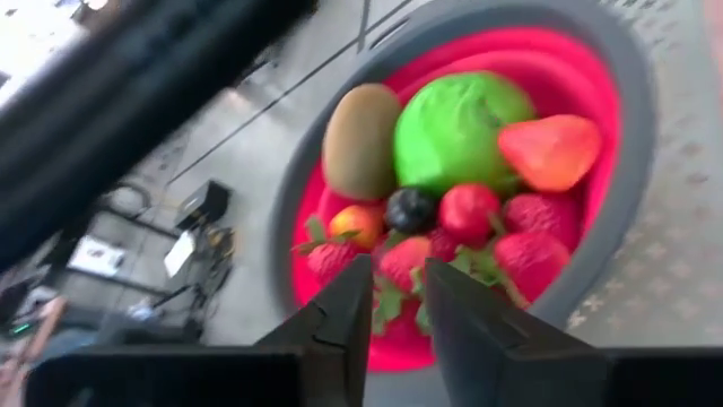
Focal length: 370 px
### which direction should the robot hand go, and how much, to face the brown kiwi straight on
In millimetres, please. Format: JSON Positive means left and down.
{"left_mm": 15, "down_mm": -11}

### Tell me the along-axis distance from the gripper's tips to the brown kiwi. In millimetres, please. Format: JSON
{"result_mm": 110}

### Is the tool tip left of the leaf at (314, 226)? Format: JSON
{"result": false}

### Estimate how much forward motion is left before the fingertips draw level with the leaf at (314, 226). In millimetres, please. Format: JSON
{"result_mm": 97}

